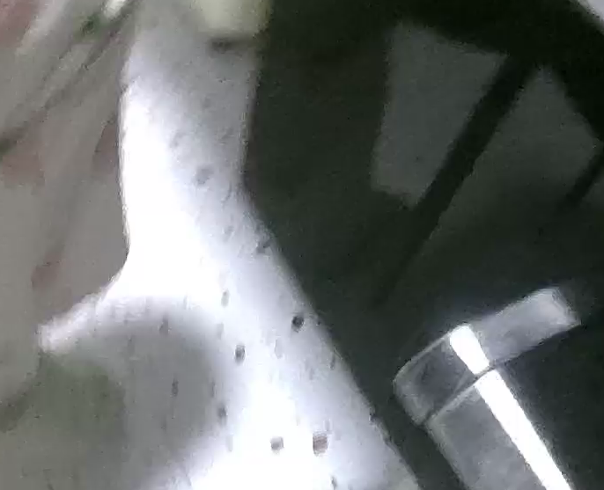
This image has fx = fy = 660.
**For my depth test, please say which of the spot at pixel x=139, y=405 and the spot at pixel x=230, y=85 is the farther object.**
That would be the spot at pixel x=230, y=85.

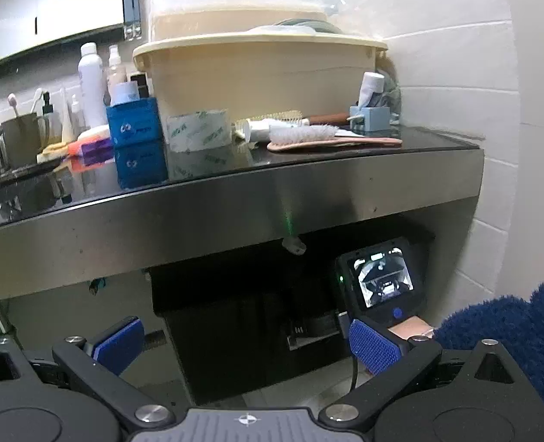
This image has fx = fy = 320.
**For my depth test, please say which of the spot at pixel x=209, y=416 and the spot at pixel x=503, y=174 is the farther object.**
That would be the spot at pixel x=503, y=174.

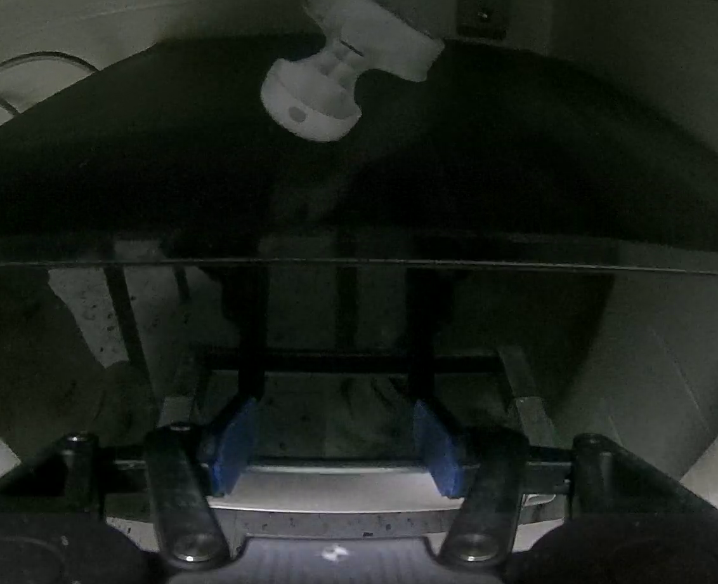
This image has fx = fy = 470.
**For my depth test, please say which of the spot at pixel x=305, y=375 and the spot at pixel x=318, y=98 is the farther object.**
That would be the spot at pixel x=318, y=98.

